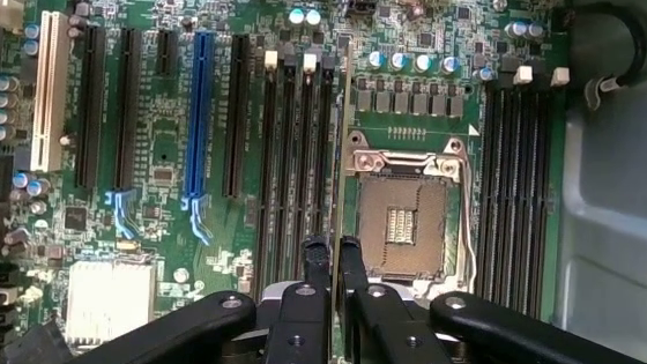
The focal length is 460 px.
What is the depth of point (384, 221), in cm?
25.3
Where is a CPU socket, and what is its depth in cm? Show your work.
Location: (406, 216)
Edge pixels: (359, 227), (444, 230)
Apparent size = sqrt((444 - 359)**2 + (230 - 227)**2) = 85 px
Physical size ~ 4.7 cm
Distance from the camera = focal length * physical size / apparent size = 460 * 4.7 / 85 = 25.4 cm
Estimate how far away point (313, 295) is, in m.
0.11
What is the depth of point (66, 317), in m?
0.25
